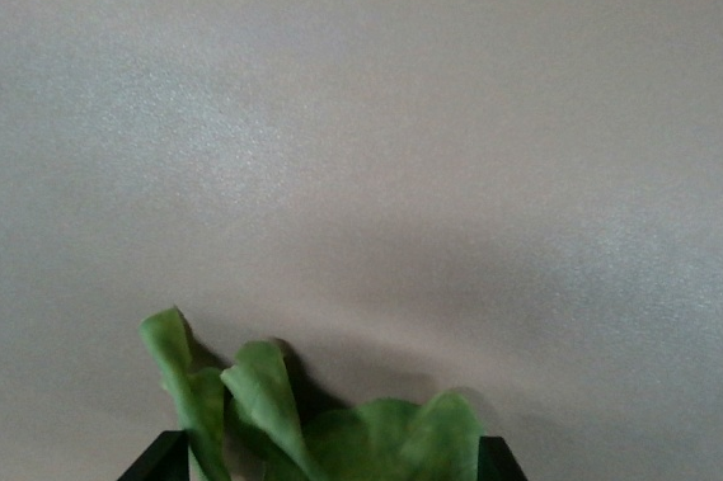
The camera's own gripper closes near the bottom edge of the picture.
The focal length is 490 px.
What three-part shift, in the hand's frame, reaches the thin green lettuce leaf at (x=376, y=477)? -> right 0.014m; down 0.002m; back 0.009m
